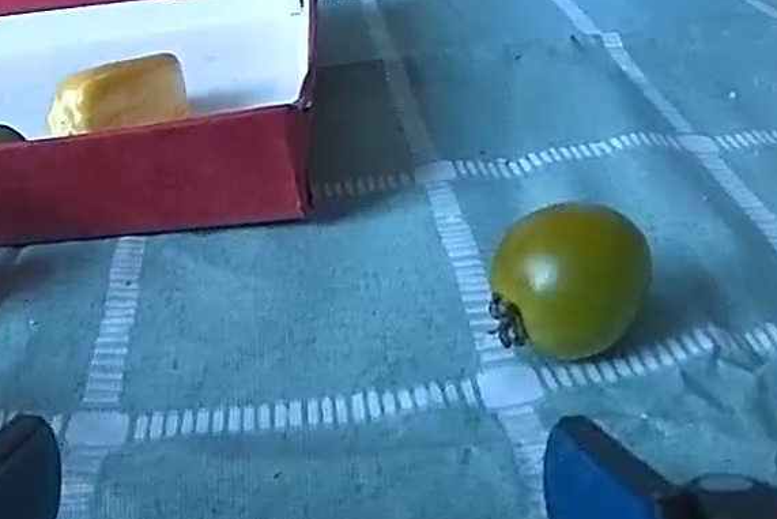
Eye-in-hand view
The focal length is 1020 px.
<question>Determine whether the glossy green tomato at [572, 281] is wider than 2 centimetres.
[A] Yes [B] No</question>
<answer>[A] Yes</answer>
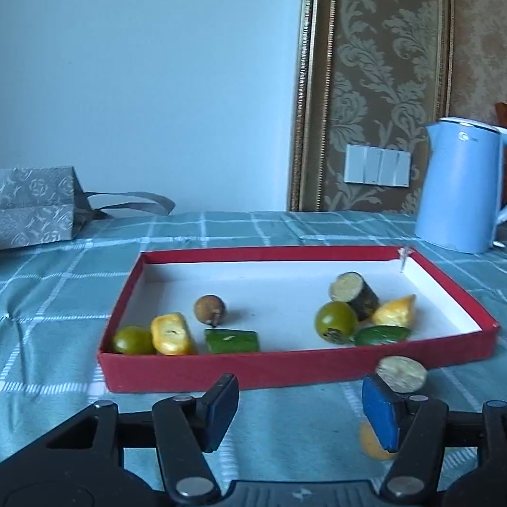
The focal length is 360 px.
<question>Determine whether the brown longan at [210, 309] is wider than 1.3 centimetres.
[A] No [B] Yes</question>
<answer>[B] Yes</answer>
